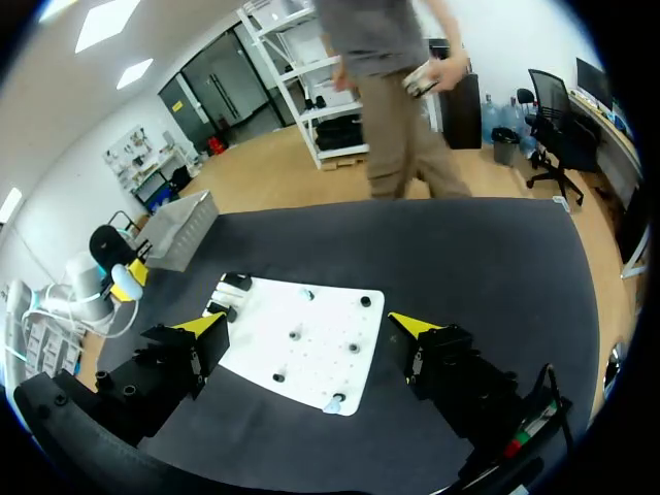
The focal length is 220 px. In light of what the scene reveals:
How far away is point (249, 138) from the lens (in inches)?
149.11

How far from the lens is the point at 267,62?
130.4cm

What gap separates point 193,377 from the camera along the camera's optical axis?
63 millimetres

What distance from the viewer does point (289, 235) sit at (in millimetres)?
416

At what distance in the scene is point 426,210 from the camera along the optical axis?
1.083 feet

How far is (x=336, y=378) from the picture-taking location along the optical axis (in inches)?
8.46

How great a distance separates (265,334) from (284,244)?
17.3 cm

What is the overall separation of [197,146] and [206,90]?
1.36 meters

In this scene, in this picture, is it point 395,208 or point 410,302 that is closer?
point 410,302

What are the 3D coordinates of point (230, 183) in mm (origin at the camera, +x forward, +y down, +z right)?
(2680, -771, -1135)

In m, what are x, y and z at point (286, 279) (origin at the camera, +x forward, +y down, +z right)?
(0.347, 0.063, -0.048)

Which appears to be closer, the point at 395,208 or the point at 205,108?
the point at 395,208

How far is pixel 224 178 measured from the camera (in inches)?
114.44

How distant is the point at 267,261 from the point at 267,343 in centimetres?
15.9

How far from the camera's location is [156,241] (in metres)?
0.64

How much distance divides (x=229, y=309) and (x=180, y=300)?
0.683 feet

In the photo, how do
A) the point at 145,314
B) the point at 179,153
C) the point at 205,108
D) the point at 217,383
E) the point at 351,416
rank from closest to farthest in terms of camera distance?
the point at 351,416, the point at 217,383, the point at 145,314, the point at 205,108, the point at 179,153

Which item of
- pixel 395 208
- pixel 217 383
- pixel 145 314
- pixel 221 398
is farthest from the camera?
pixel 145 314

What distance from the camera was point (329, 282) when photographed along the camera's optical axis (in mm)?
315

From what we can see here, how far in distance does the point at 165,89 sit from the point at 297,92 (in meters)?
2.94

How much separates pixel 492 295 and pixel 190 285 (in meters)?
0.56

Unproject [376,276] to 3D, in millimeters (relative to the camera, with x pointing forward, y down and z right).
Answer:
(291, 49, 84)

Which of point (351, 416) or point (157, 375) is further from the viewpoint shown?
point (351, 416)
